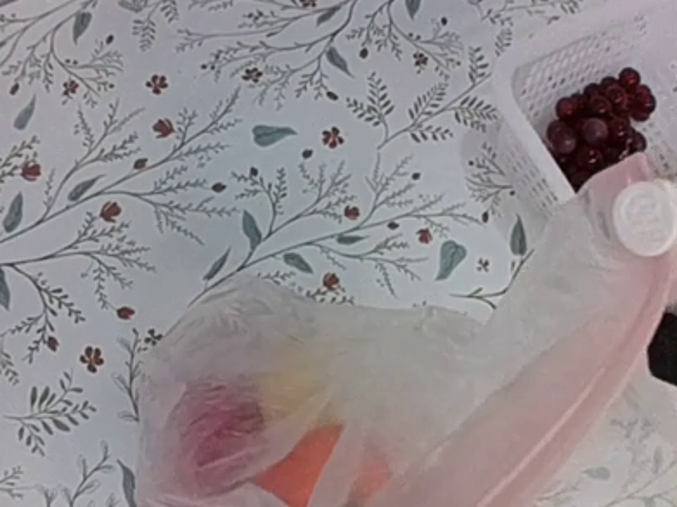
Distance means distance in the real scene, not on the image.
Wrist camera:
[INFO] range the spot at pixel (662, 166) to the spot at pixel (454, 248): 23 cm
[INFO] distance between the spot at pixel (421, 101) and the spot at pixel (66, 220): 29 cm
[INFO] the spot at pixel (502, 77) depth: 36 cm
